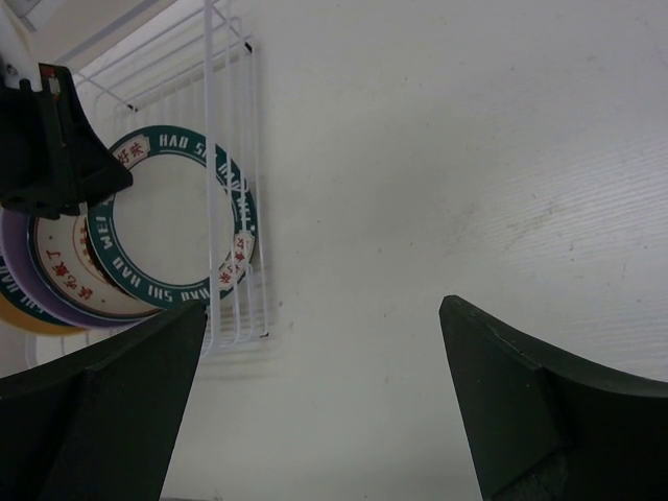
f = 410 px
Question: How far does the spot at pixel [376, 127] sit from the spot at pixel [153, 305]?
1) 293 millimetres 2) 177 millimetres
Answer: 1

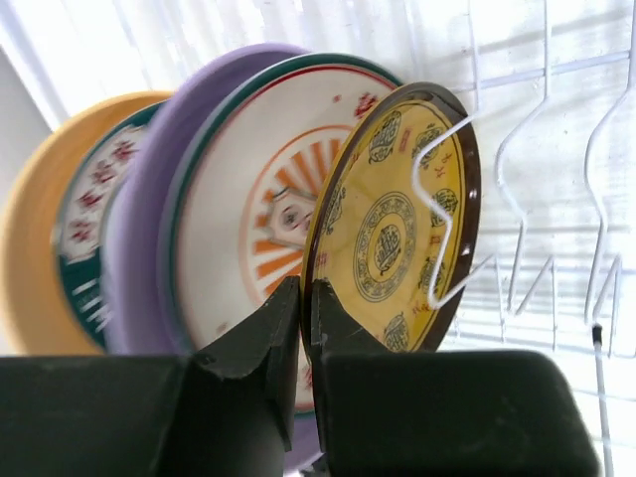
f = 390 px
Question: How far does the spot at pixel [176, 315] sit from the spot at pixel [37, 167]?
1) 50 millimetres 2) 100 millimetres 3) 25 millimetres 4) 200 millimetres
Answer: 2

